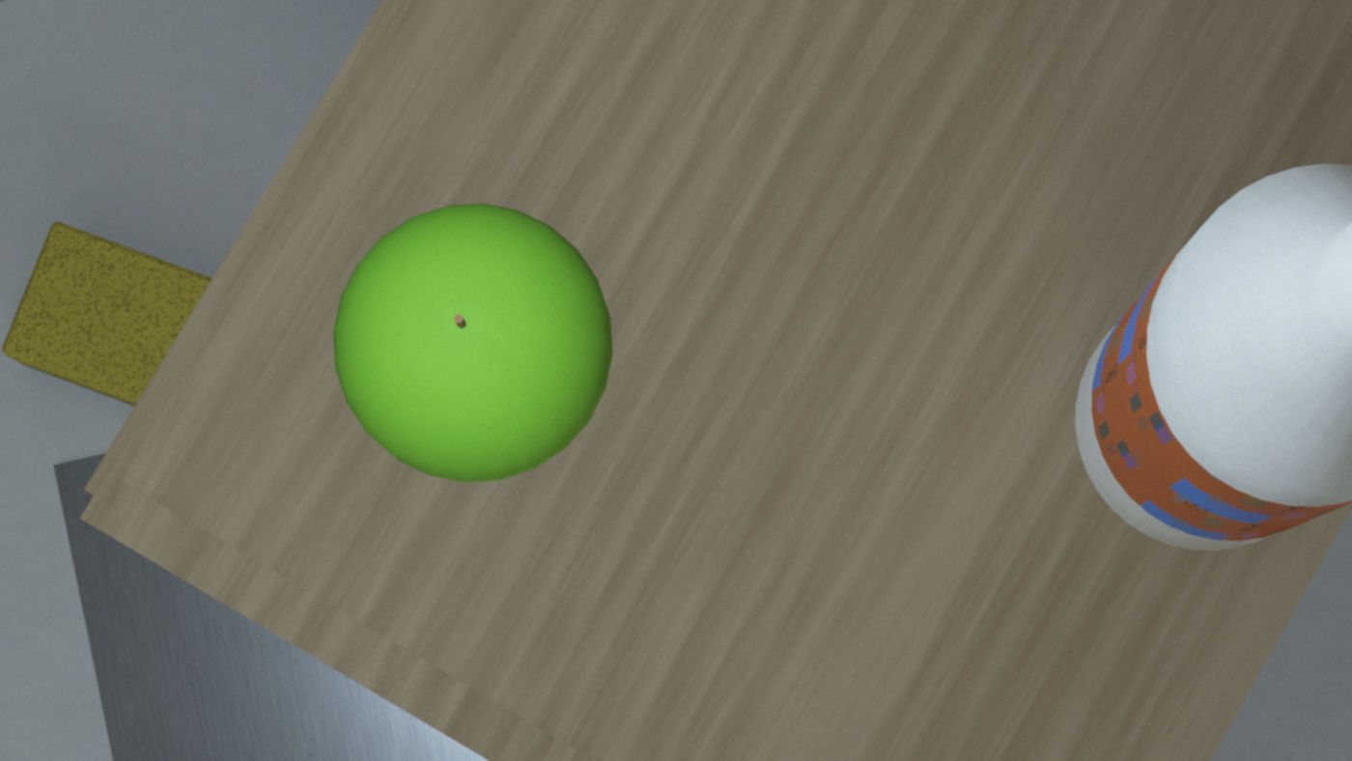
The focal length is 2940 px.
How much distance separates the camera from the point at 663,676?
84.9cm

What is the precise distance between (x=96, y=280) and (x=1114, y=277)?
23.07 inches

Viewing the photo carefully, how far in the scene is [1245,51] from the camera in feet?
2.850

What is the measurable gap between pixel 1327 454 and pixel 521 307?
23.6 centimetres

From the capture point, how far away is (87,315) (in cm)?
130.1

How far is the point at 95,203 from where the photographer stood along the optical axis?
134.4 centimetres

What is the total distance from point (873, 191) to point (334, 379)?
0.550 feet

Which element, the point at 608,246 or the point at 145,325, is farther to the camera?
the point at 145,325

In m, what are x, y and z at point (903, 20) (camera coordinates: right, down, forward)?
(0.067, -0.107, 0.872)

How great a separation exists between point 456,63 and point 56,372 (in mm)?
483

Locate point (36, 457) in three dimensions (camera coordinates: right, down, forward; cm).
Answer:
(-28.9, 3.5, 133.0)

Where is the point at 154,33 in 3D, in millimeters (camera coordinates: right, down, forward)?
(-240, -160, 1354)

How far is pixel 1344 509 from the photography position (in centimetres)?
85.1

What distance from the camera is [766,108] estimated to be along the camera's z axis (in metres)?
0.870

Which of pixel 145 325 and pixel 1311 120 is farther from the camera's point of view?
pixel 145 325

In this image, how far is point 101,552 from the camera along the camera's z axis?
4.341ft

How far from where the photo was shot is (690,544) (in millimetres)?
854

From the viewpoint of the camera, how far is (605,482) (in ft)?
2.810

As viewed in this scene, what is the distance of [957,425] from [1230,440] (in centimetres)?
19.7

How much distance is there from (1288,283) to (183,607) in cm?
78.5

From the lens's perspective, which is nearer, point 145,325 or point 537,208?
point 537,208
